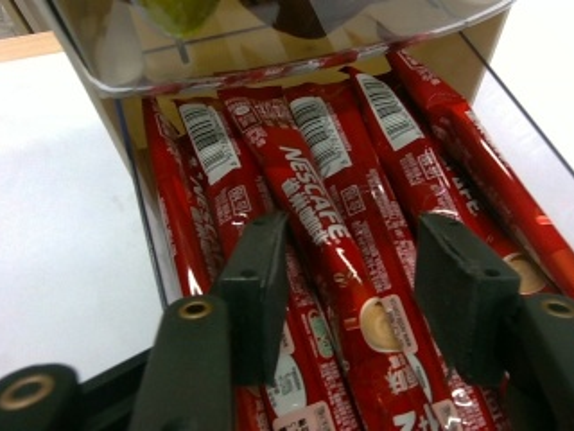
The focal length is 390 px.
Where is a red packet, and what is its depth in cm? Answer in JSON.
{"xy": [454, 123], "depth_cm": 13.2}
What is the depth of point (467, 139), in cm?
12.9
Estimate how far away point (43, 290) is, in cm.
17.7
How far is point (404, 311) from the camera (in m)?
0.111
